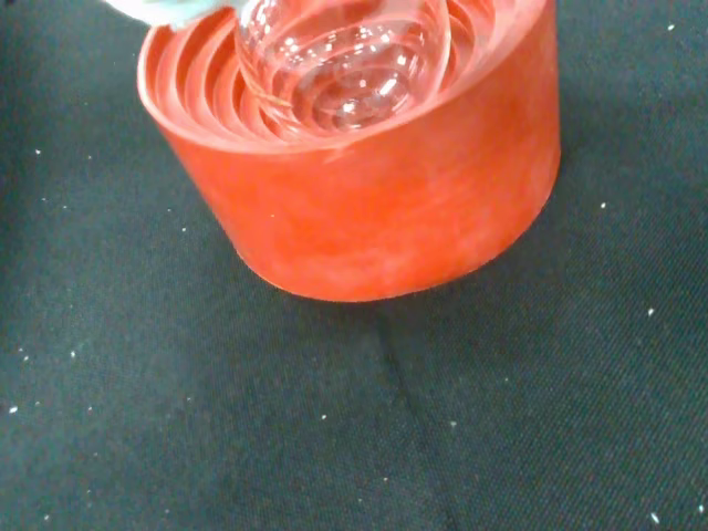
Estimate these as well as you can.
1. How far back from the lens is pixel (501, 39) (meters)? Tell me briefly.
The depth is 0.143 m.
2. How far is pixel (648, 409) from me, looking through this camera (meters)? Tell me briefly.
Depth: 0.131 m.
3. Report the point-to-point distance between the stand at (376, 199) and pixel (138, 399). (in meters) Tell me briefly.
Best guess: 0.076 m.
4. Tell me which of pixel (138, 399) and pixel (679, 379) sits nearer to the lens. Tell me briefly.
Pixel (679, 379) sits closer.
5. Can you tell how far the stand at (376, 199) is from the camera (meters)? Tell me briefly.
About 0.137 m from the camera.
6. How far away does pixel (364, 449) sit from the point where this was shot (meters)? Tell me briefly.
It's about 0.140 m away.
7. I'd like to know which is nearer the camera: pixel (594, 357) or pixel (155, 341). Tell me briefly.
Pixel (594, 357).
